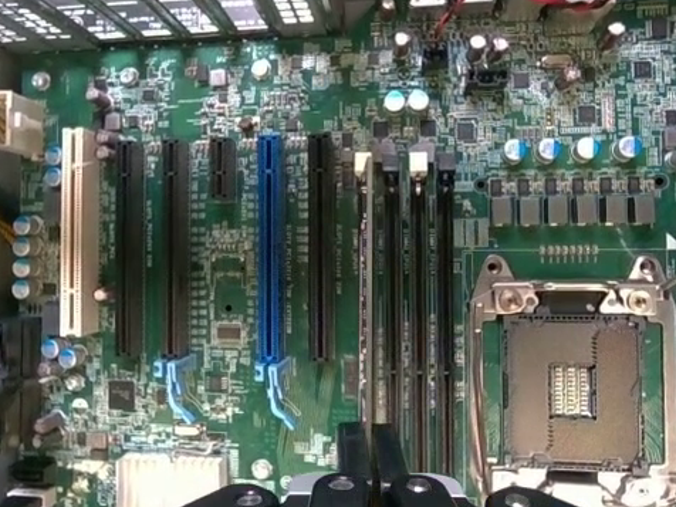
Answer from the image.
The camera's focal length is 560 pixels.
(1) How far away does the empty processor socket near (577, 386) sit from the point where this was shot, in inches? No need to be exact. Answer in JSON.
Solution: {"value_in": 8}
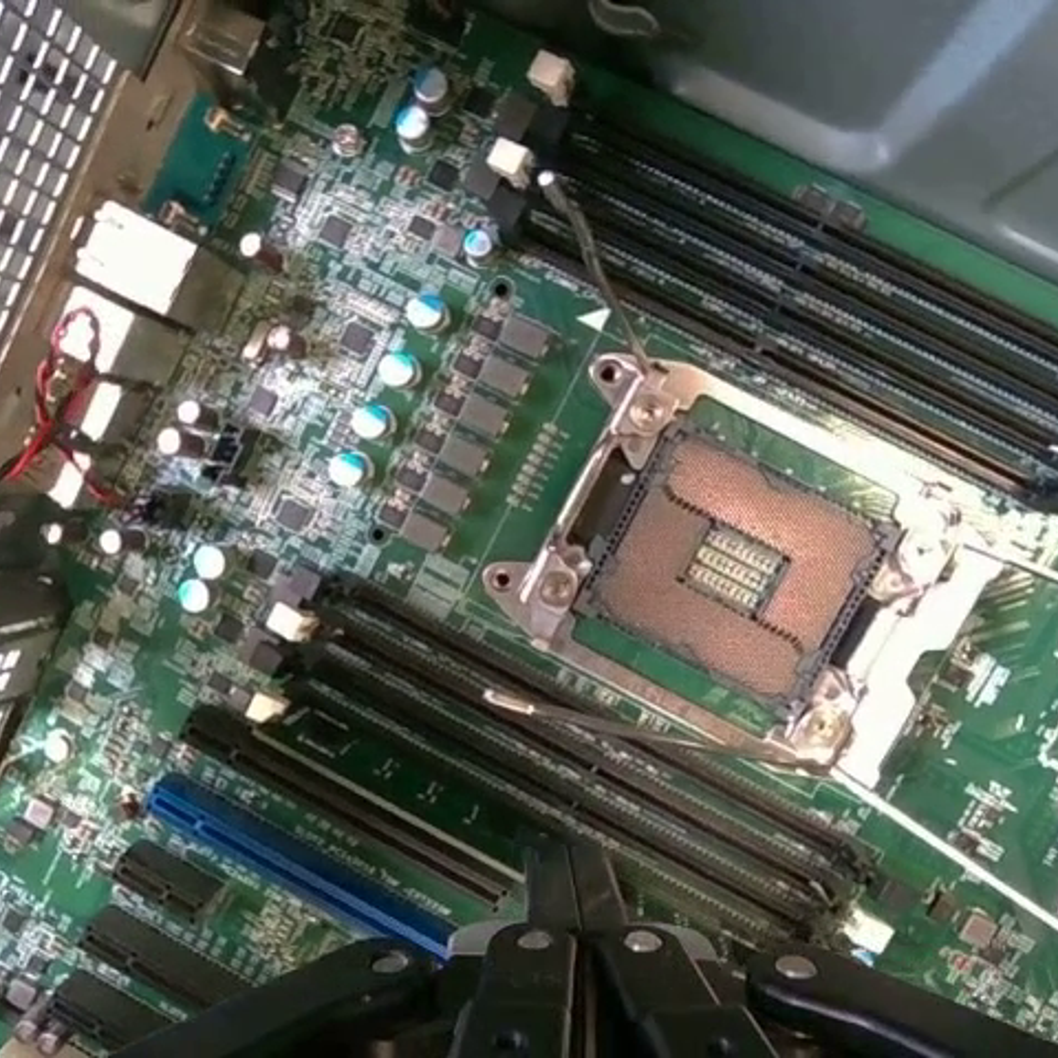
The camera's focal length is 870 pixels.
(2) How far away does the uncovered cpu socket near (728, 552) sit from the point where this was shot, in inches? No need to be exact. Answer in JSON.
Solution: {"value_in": 8}
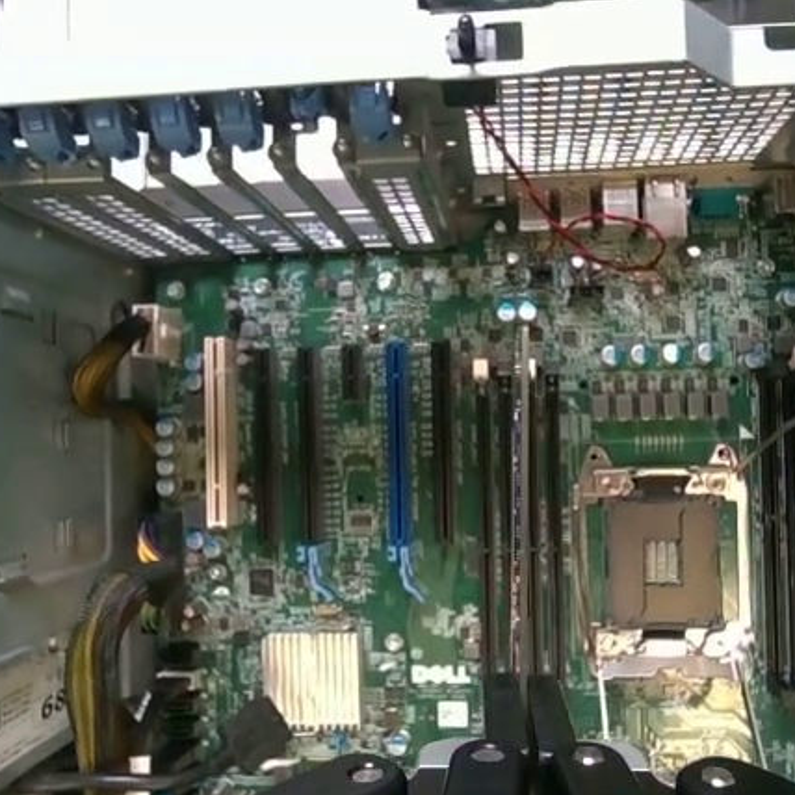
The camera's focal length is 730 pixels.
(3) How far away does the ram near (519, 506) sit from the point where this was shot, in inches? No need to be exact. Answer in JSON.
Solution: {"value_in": 13}
